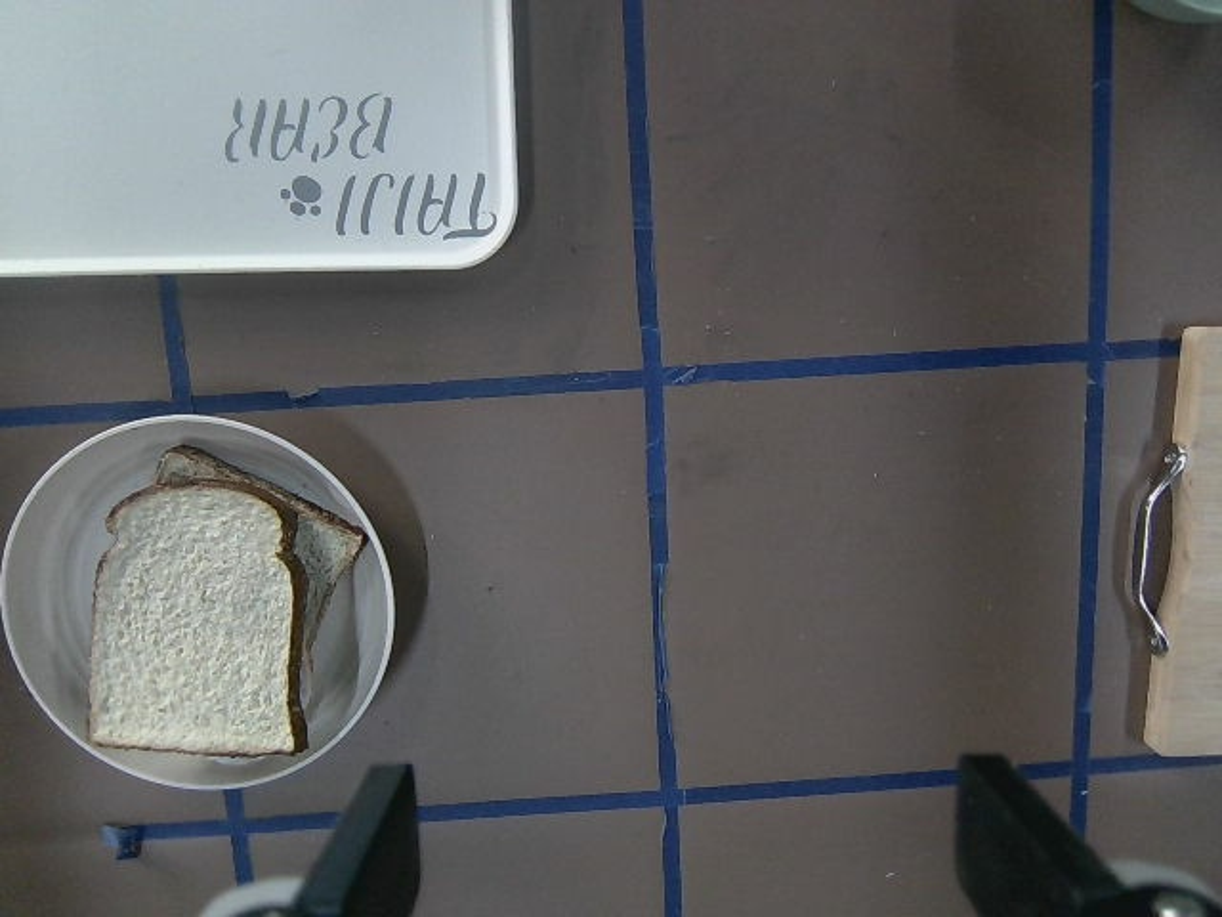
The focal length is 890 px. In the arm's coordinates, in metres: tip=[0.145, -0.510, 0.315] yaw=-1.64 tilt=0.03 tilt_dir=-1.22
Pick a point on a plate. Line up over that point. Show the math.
Plate: pixel (58, 543)
Where the gripper would land: (621, 509)
Offset right in the picture ≈ -0.293 m
Offset up in the picture ≈ -0.009 m
Picture right, in the arm's axes = (cos(yaw), sin(yaw)) = (cos(-1.64), sin(-1.64)) = (-0.069, -0.998)
Picture up, in the arm's axes = (-sin(yaw), cos(yaw)) = (0.998, -0.069)
Move = offset right × picture right + offset up × picture up = -0.293 × (-0.069, -0.998) + (-0.009) × (0.998, -0.069) = (0.011, 0.293) m
New position = tip + move = (0.145, -0.510) + (0.011, 0.293) = (0.156, -0.217) m
Length of the move = √(0.011² + 0.293²) = 0.293 m
Lined up already (within 0.02 m)? 0.293 ≥ 0.02, so no
